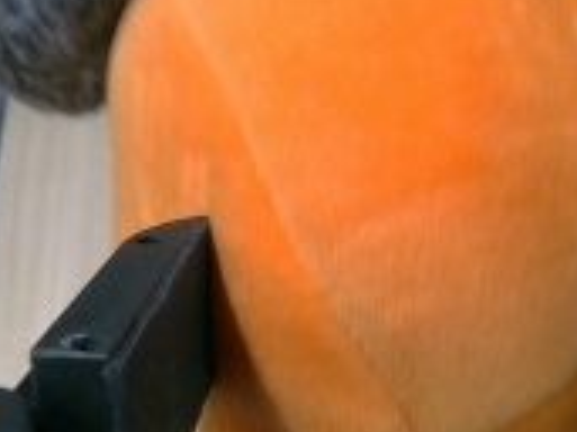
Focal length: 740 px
[request] what is distance of the surface at (156, 126) to the camera
Measure in inches.
[reply] about 4.1 inches
[request] Depth-wise, the ball @ (413, 150) or the surface at (52, 396): which comes first?
[reply] the surface at (52, 396)
[request] I need the actual distance from the surface at (484, 102) to the ball @ (413, 150), not the on-screen one. Measure in inches.
[reply] about 0.4 inches
[request] Judging from the image, how far is the surface at (268, 430) from the surface at (288, 308)? Measure in inches.
[reply] about 0.7 inches
[request] Find out if the surface at (288, 308) is farther than 4 inches from the camera
Reply YES or NO.
[reply] NO
[request] The surface at (268, 430): more than 6 inches from the lens or not? Reply YES or NO.
[reply] NO
[request] From this vantage point, how far off is the surface at (133, 163)? Measure in inches.
[reply] about 4.4 inches
